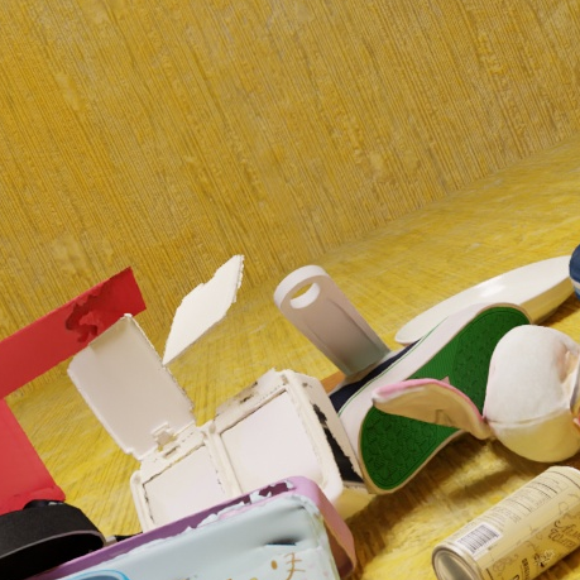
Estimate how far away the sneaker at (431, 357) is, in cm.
78.6
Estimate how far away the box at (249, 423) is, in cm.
71.4
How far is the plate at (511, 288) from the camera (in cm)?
107.8
